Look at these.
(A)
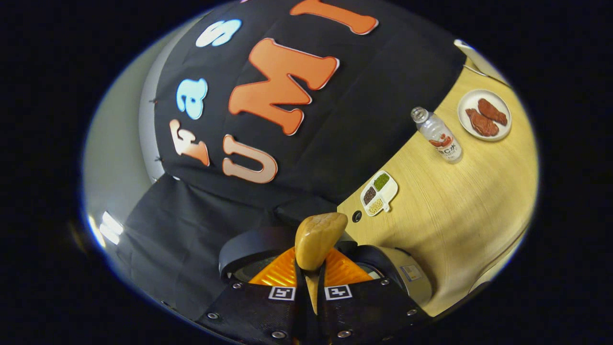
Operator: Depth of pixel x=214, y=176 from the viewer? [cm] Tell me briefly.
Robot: Its depth is about 88.3 centimetres.
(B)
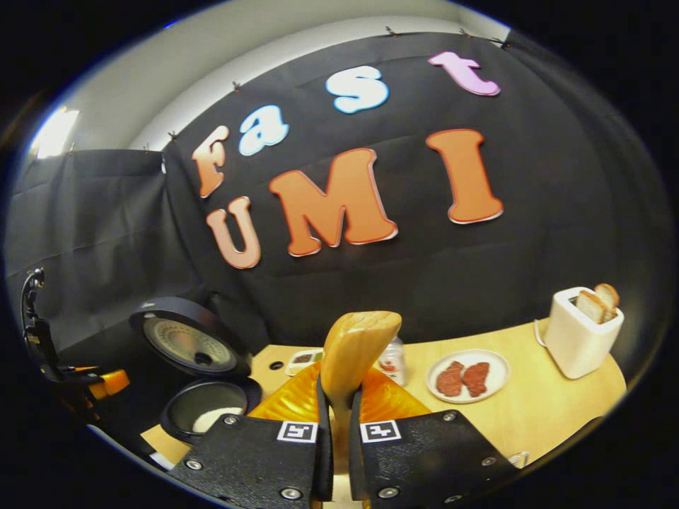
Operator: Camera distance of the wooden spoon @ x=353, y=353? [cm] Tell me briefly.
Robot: The depth is 8.9 centimetres.
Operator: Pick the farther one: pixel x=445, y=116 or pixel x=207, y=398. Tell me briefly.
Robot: It's pixel x=445, y=116.
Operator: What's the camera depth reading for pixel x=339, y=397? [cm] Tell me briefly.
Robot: 9.2 centimetres.
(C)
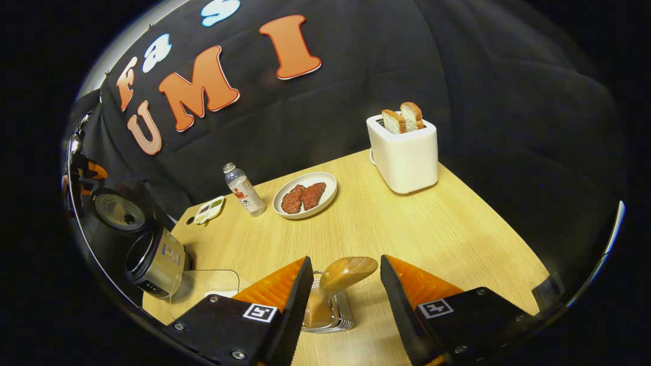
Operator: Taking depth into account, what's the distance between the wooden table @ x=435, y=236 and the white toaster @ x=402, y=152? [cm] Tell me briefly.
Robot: Roughly 19.9 centimetres.
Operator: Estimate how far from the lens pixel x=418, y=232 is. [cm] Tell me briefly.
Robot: Pixel x=418, y=232 sits about 32.4 centimetres away.
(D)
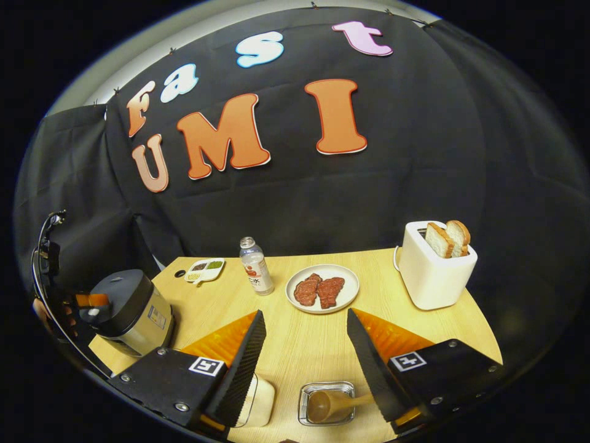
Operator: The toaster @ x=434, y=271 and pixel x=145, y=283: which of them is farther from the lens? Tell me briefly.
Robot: Pixel x=145, y=283 is more distant.
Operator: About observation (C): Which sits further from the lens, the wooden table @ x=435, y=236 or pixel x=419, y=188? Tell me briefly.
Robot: Pixel x=419, y=188 is farther.
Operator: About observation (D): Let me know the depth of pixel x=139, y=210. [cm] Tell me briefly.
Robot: It's 95.2 centimetres away.
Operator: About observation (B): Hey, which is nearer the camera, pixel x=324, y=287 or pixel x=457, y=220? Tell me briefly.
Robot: Pixel x=457, y=220 is closest.
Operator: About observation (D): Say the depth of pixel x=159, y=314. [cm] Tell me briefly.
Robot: The camera is 36.5 centimetres from pixel x=159, y=314.
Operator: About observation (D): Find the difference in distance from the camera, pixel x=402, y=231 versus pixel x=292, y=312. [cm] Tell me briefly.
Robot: Roughly 20.0 centimetres.
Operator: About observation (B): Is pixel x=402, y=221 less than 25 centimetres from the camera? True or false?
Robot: false
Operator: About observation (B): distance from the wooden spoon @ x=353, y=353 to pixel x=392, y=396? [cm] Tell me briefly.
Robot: I'd say 3.6 centimetres.
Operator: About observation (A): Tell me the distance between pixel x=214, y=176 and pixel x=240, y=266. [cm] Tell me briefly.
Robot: Close to 92.3 centimetres.
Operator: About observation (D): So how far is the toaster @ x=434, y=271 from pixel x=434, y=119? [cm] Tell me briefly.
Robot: About 57.6 centimetres apart.
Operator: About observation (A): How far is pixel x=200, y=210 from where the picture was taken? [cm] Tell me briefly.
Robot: The depth is 82.9 centimetres.
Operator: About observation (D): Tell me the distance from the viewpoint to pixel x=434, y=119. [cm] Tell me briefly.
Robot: Somewhere near 45.9 centimetres.
